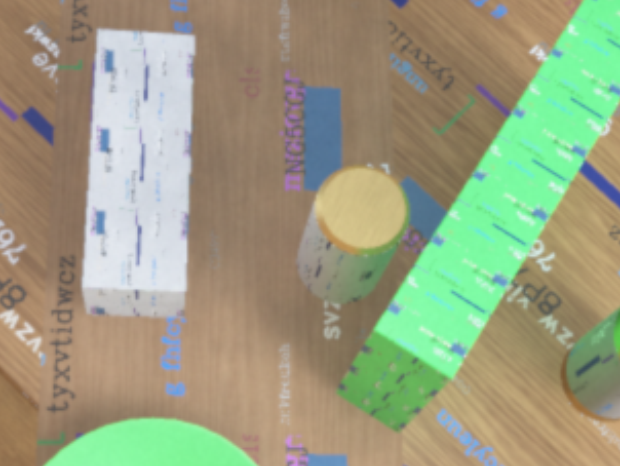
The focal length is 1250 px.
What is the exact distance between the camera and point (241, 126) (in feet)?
3.266

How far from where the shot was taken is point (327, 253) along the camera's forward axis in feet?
2.837

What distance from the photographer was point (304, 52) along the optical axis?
102.5 centimetres

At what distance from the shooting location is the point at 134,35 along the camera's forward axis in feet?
3.069

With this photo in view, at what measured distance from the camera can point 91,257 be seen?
0.873 metres

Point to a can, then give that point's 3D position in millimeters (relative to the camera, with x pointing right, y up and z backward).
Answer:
(352,233), at (28, 0, -844)

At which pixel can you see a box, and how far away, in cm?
(501, 208), 80.1 cm

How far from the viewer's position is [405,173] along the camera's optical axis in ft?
3.277
